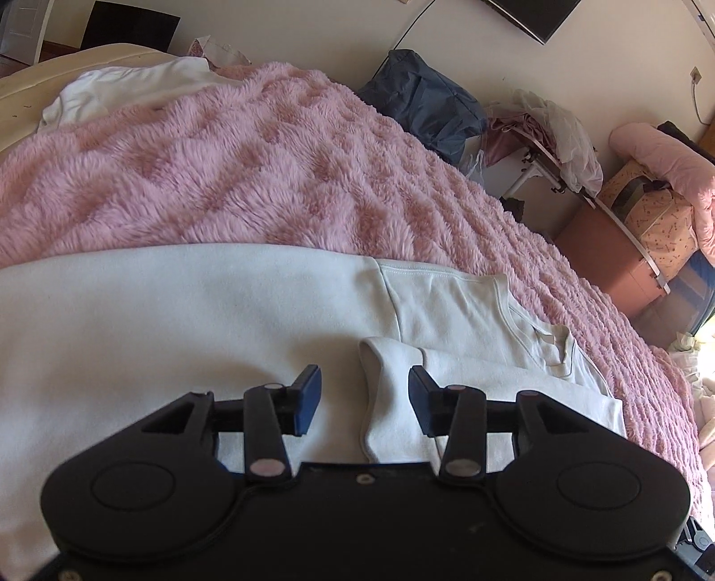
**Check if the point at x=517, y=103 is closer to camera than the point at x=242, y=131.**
No

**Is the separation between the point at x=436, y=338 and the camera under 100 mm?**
No

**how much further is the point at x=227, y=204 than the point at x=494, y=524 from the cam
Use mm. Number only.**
179

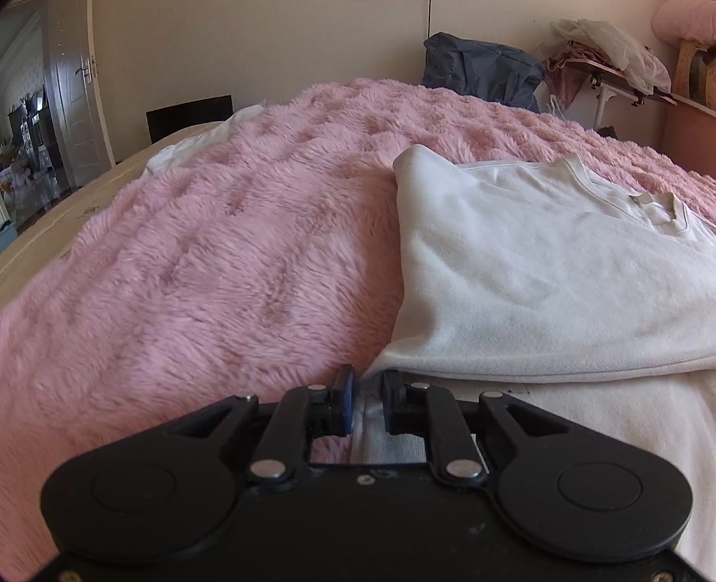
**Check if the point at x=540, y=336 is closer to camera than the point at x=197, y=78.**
Yes

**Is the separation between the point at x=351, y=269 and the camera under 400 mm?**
Yes

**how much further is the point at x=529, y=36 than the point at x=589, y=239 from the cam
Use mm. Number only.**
842

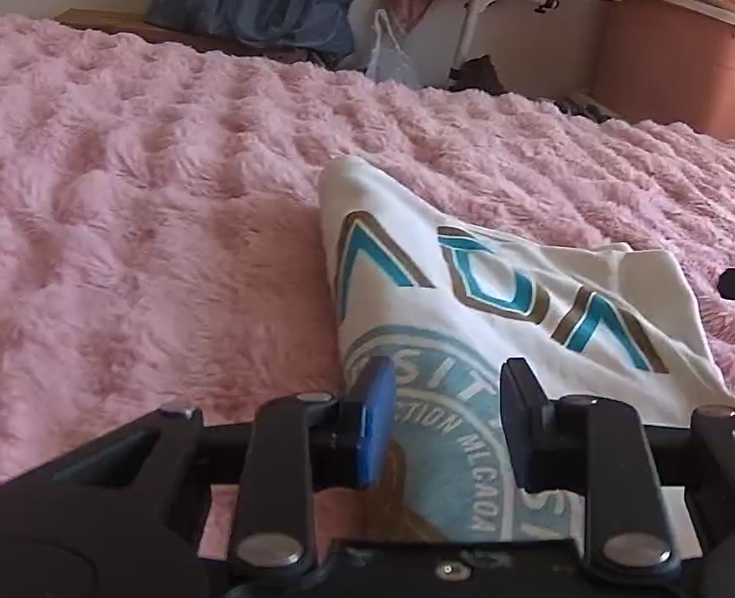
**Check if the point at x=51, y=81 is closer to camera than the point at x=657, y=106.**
Yes

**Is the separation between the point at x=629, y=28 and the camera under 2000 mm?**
Yes

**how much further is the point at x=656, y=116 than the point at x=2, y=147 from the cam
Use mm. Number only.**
962

